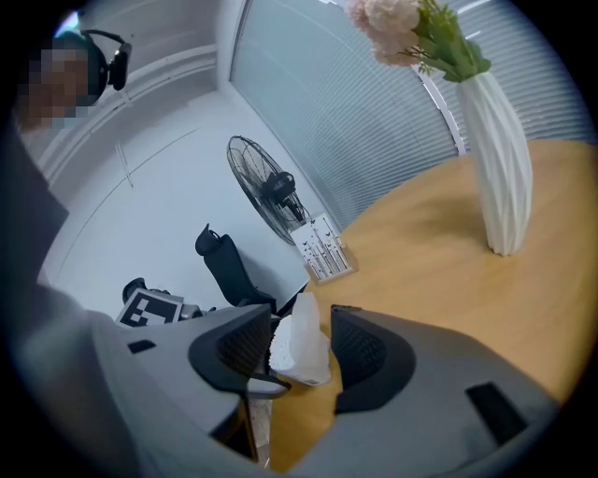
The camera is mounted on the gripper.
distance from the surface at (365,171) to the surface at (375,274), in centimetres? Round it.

around 78 cm

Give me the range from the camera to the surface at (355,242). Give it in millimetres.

around 373 mm

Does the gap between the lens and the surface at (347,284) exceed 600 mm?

no

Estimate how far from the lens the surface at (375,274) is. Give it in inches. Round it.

around 9 in

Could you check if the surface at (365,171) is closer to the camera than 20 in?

no

